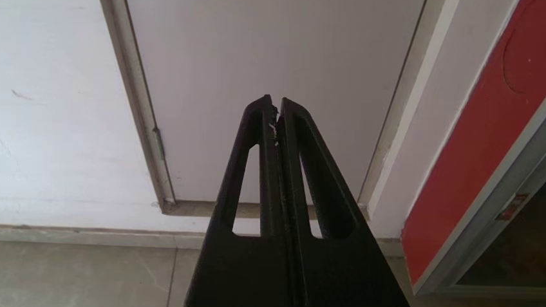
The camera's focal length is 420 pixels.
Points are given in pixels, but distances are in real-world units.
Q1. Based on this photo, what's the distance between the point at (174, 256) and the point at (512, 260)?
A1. 0.859 m

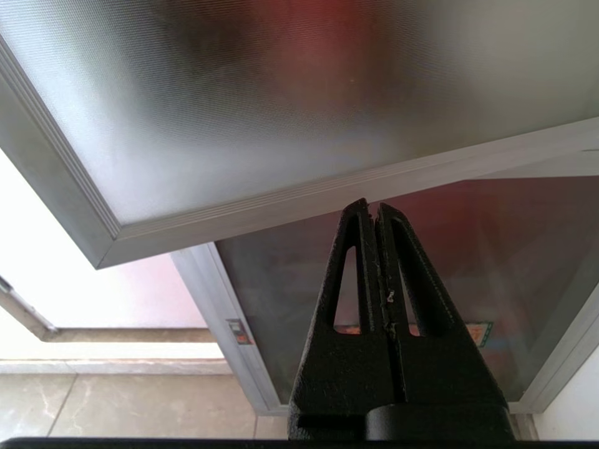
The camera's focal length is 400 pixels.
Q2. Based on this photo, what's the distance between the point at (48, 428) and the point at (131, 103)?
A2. 1.346 m

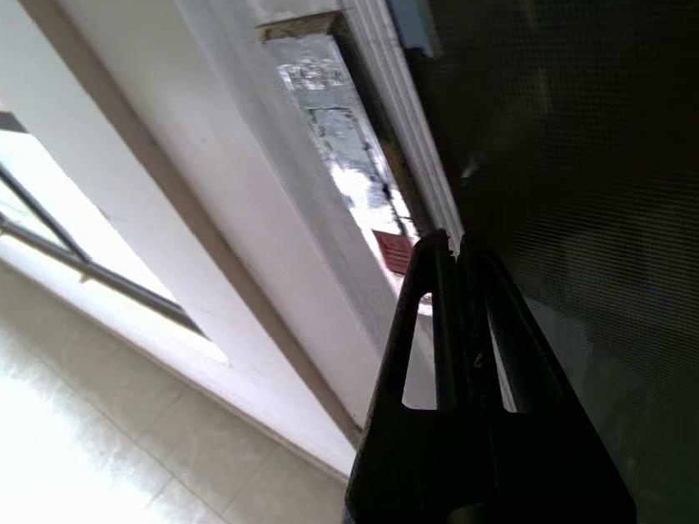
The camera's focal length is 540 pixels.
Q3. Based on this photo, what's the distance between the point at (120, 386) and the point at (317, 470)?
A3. 1.189 m

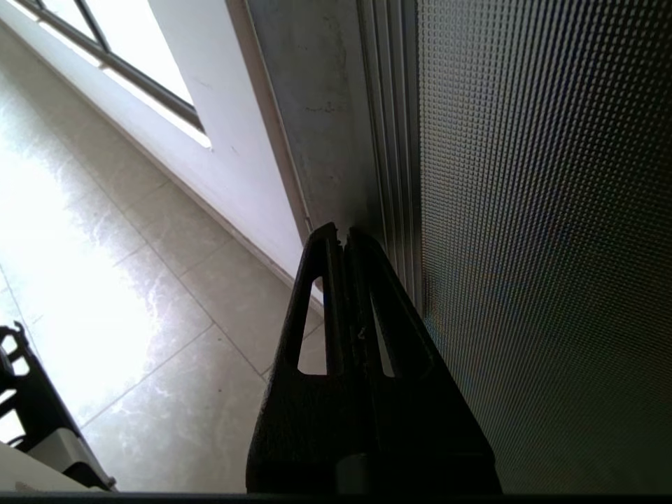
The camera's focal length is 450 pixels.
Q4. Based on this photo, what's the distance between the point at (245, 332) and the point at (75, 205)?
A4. 1.344 m

